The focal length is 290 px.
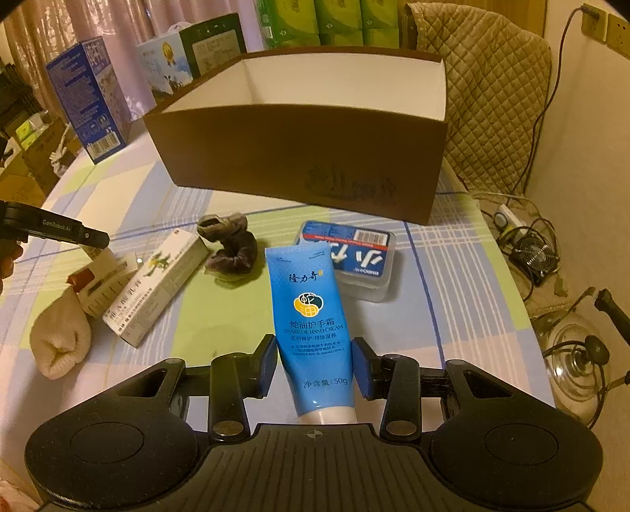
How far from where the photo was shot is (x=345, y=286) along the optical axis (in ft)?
0.831

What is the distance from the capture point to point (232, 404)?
0.218 feet

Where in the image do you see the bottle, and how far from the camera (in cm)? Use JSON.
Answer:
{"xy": [102, 258], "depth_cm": 28.0}

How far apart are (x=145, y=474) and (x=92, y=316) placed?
34.3 centimetres

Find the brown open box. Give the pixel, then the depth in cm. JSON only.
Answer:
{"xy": [299, 157], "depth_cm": 28.4}

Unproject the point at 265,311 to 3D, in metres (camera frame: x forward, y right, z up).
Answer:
(0.265, -0.045, -0.035)

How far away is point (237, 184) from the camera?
35.3 cm

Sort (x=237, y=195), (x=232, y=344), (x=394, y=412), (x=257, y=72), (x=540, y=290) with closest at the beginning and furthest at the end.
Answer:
(x=394, y=412)
(x=232, y=344)
(x=237, y=195)
(x=257, y=72)
(x=540, y=290)

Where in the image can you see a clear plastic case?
(354, 259)

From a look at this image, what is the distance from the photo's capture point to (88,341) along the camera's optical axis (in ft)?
0.827

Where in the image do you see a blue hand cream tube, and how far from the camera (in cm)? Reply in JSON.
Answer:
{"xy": [310, 307], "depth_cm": 13.2}

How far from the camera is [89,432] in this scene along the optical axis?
44 millimetres

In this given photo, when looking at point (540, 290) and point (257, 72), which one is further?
point (540, 290)

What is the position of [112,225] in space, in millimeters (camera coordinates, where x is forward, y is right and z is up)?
(378, -316, 73)

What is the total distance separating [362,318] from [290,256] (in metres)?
0.128

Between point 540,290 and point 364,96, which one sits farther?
point 540,290

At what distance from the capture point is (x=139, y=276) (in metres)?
0.269

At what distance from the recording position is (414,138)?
22.0cm

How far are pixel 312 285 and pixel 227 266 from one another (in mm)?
156

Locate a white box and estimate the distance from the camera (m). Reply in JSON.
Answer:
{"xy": [157, 284], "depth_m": 0.261}

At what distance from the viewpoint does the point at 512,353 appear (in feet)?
0.675

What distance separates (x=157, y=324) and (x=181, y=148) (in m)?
0.222

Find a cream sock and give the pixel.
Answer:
(59, 342)
